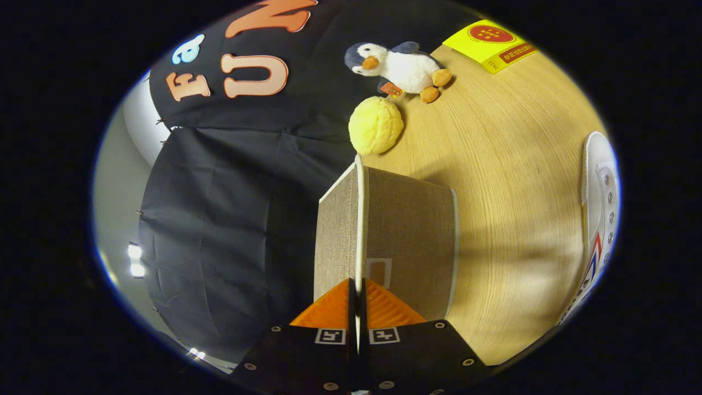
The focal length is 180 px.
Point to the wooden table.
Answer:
(510, 165)

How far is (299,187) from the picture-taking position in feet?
3.148

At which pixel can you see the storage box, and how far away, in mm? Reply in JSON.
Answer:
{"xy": [410, 231], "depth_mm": 184}

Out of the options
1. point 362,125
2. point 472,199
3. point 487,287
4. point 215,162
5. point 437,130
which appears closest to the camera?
point 487,287

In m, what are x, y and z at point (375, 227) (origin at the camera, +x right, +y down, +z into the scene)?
(0.022, 0.032, 0.164)

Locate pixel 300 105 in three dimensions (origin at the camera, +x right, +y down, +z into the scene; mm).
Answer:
(-246, -517, 764)

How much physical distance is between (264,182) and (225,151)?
0.369 m

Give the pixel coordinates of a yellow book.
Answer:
(491, 44)

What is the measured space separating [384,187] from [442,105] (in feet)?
0.909

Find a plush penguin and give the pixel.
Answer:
(396, 66)

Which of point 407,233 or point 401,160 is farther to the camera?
point 401,160

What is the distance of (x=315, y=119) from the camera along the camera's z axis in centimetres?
88.9

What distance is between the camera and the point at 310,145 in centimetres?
94.6

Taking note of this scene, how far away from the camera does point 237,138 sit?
0.874 m

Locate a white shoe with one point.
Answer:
(600,220)

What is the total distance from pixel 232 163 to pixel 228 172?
0.065 meters

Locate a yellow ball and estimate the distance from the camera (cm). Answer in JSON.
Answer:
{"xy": [376, 125], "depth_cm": 37.5}

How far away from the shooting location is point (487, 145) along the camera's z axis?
0.673 feet

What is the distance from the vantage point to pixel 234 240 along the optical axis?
0.790m

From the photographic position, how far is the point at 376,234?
0.163 meters

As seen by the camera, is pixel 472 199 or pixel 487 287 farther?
pixel 472 199

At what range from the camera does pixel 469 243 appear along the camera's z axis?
216 millimetres

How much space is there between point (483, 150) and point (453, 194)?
0.096 meters
